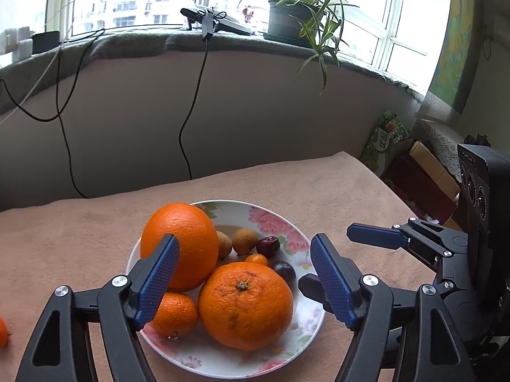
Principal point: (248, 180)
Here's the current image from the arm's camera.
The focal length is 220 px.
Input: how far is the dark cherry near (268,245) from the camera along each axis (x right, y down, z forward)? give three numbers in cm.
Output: (2.2, 6.3, 20.3)
